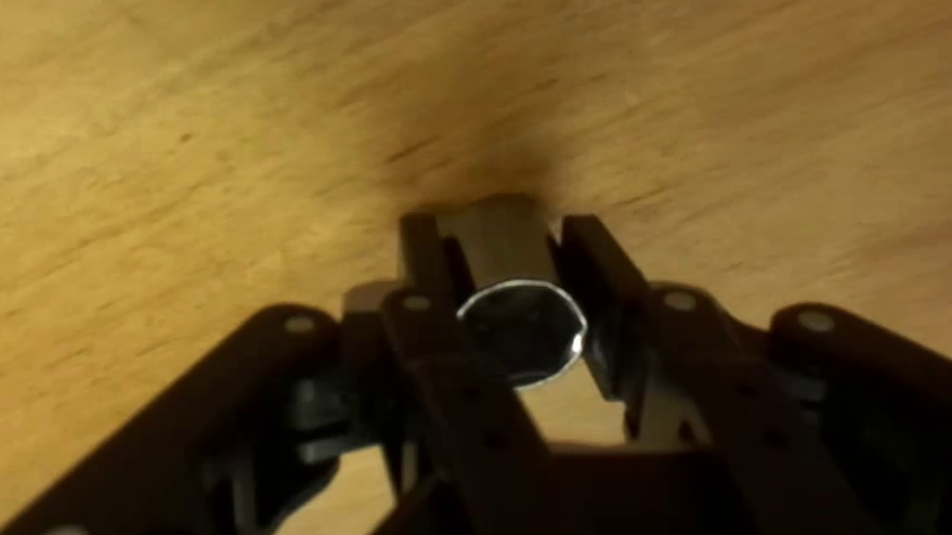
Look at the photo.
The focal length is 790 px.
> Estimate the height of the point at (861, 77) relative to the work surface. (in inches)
about 0.0 inches
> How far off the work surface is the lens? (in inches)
about 5.9 inches
